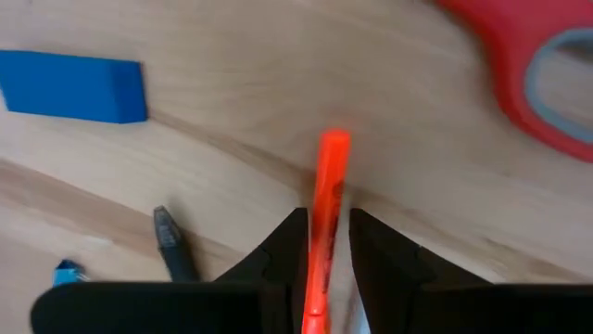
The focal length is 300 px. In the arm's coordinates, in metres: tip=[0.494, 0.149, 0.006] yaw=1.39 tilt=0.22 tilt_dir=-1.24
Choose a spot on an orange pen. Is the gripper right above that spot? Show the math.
Orange pen: at (327, 186)
Where the gripper would land: (326, 219)
Offset right in the image ~ -0.001 m
Offset up in the image ~ 0.014 m
Image right, in the arm's axes = (cos(yaw), sin(yaw)) = (cos(1.39), sin(1.39)) = (0.180, 0.984)
Image up, in the arm's axes = (-sin(yaw), cos(yaw)) = (-0.984, 0.180)
Move = offset right * image right + offset up * image up = -0.001 * (0.180, 0.984) + 0.014 * (-0.984, 0.180) = (-0.014, 0.002) m
Goal = tip + move = (0.494, 0.149) + (-0.014, 0.002) = (0.480, 0.151) m
Length of the move = sqrt((-0.014)**2 + 0.002**2) = 0.014 m
Lined up (within 0.02 m)? 0.014 < 0.02, so yes
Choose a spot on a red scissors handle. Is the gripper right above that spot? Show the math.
Red scissors handle: at (523, 74)
Where the gripper would land: (326, 219)
Offset right in the image ~ 0.050 m
Offset up in the image ~ 0.052 m
Image right, in the arm's axes = (cos(yaw), sin(yaw)) = (cos(1.39), sin(1.39)) = (0.180, 0.984)
Image up, in the arm's axes = (-sin(yaw), cos(yaw)) = (-0.984, 0.180)
Move = offset right * image right + offset up * image up = 0.050 * (0.180, 0.984) + 0.052 * (-0.984, 0.180) = (-0.042, 0.059) m
Goal = tip + move = (0.494, 0.149) + (-0.042, 0.059) = (0.452, 0.208) m
Length of the move = sqrt((-0.042)**2 + 0.059**2) = 0.072 m
Lined up (within 0.02 m)? 0.072 >= 0.02, so no
